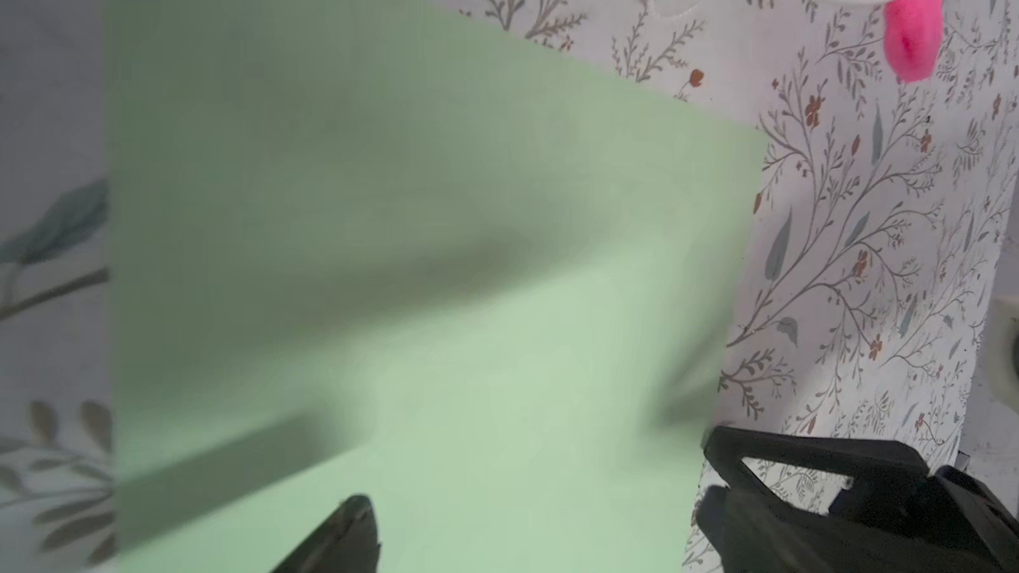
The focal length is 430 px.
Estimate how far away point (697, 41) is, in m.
0.147
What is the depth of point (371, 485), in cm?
11.4
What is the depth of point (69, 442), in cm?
8.0
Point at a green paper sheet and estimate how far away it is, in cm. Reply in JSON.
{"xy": [430, 237], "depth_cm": 11.0}
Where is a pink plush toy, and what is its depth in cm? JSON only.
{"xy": [914, 12], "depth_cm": 12.4}
